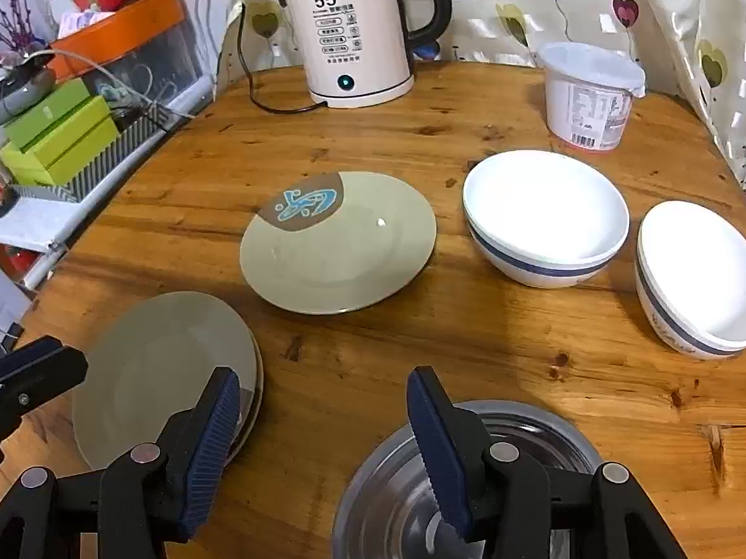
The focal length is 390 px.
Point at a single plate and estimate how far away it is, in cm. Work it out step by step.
Location: (340, 249)
Endpoints: (240, 243), (435, 243)
Size in the image = 435 − 240 = 195 px
Real size ≈ 15.0 cm
Depth = focal length × real size ÷ size in the image = 390 × 15.0 ÷ 195 = 30.0 cm
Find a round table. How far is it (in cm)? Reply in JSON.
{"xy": [449, 352], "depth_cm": 23.0}
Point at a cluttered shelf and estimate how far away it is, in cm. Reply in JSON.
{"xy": [20, 224], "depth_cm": 52.9}
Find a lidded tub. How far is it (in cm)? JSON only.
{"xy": [591, 95], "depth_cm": 27.1}
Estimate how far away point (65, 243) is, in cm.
49.0
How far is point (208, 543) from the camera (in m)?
0.182
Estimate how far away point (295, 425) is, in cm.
22.3
